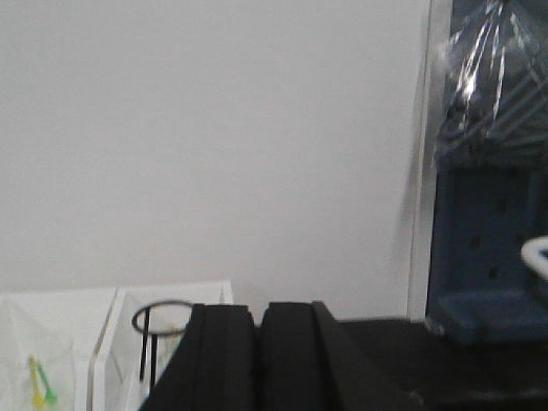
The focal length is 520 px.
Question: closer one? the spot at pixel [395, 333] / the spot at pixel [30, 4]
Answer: the spot at pixel [30, 4]

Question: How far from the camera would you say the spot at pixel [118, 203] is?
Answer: 0.757 metres

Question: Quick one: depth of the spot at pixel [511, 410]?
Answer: 0.683 metres

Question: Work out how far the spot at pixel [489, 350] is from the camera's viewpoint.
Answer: 0.780 metres

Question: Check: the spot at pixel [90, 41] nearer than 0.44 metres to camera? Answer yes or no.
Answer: no

